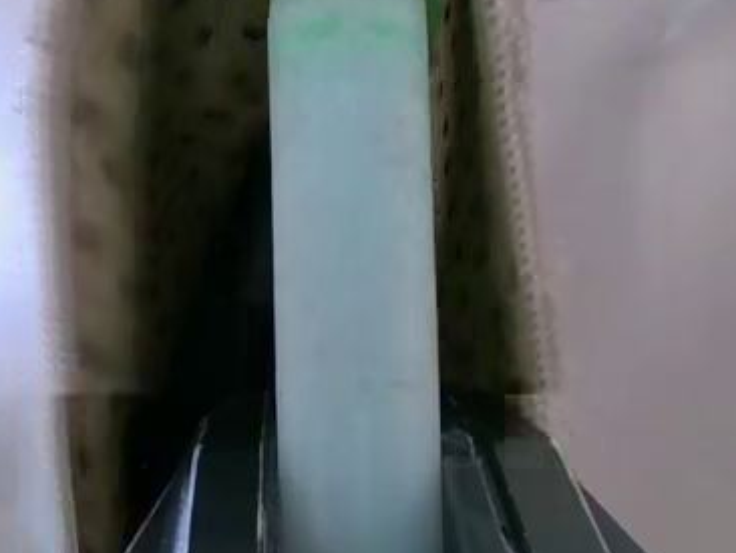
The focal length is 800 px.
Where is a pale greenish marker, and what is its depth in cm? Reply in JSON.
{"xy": [356, 389], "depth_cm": 6.7}
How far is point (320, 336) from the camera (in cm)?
6.9
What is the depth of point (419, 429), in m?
0.07
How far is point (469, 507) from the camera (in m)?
0.07
